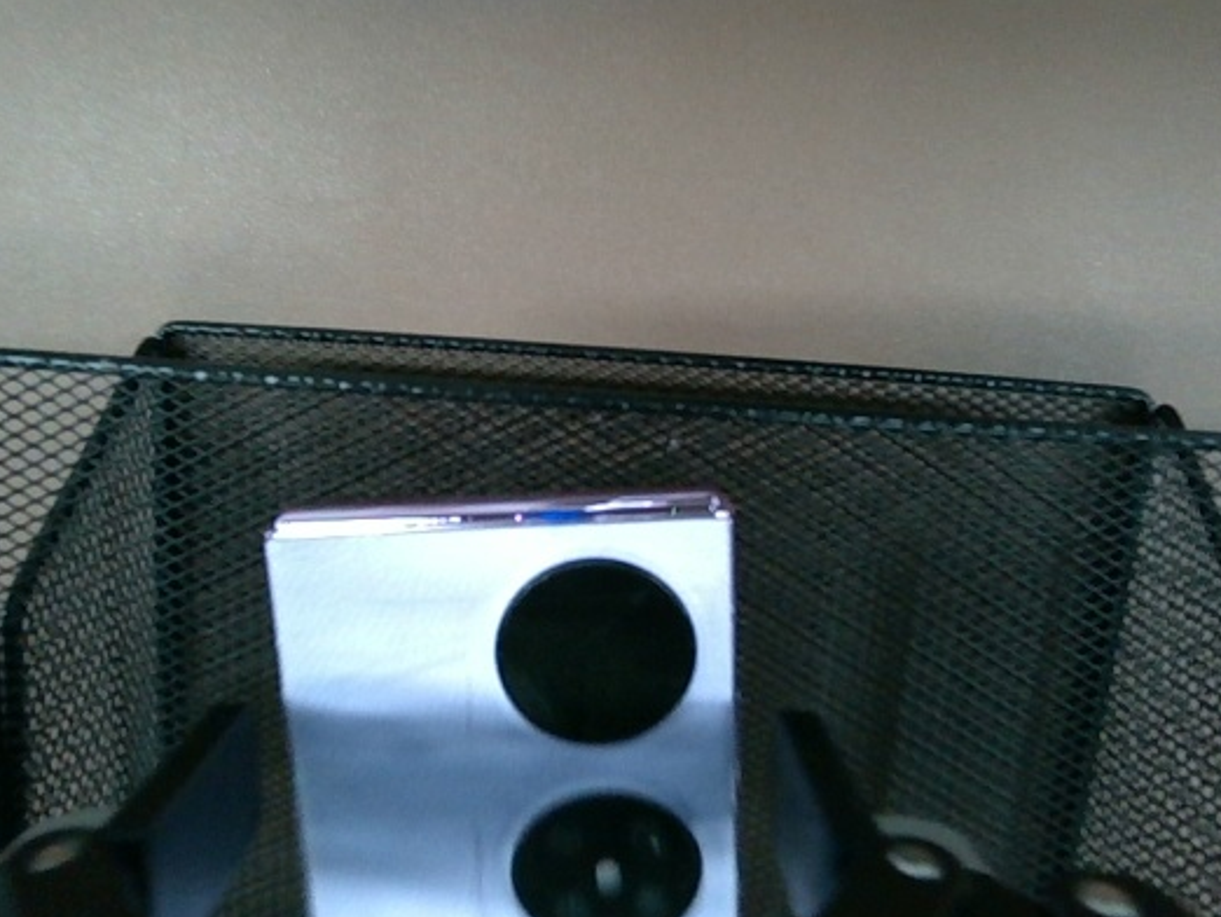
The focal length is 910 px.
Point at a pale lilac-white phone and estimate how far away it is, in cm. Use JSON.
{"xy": [389, 639], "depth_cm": 13.5}
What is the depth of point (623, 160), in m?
0.21
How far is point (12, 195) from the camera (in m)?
0.21
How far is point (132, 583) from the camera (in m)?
0.21
